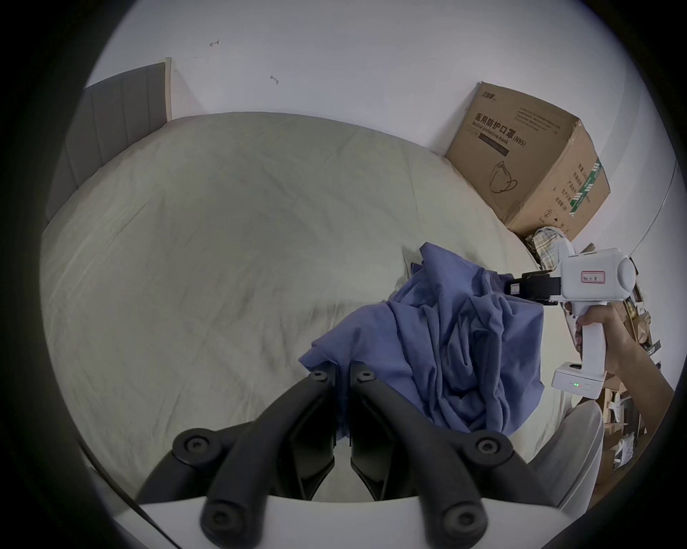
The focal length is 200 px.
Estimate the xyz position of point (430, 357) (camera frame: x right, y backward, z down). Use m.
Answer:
(0.078, -0.163, 0.075)

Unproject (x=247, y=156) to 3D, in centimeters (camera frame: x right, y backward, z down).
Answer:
(-21.6, -36.9, -26.5)

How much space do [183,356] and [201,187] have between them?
0.286 m

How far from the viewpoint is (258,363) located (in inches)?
6.31

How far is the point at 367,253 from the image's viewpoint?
273 millimetres

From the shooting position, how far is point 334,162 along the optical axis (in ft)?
1.404

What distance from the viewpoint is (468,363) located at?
14.8 centimetres

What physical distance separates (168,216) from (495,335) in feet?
1.413

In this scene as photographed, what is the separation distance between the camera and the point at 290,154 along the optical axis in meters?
0.410

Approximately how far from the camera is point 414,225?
34.7 cm

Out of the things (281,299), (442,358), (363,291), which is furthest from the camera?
(363,291)

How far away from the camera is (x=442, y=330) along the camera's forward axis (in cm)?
18.2

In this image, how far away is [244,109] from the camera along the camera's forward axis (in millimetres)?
674

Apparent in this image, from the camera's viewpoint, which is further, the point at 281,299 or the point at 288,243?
the point at 288,243

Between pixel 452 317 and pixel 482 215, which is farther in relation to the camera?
pixel 482 215

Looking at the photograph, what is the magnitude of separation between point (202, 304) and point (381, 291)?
201 millimetres

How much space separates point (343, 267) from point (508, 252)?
1.537 feet

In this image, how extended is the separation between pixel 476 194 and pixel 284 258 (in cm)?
73.4

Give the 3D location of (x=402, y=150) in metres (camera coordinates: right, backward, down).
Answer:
(0.222, -0.660, -0.478)

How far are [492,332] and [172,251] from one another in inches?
14.19

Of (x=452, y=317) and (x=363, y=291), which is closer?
(x=452, y=317)

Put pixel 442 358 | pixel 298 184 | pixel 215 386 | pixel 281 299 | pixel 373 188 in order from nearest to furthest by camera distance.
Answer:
pixel 215 386
pixel 442 358
pixel 281 299
pixel 298 184
pixel 373 188

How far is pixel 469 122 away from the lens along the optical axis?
26.24 inches
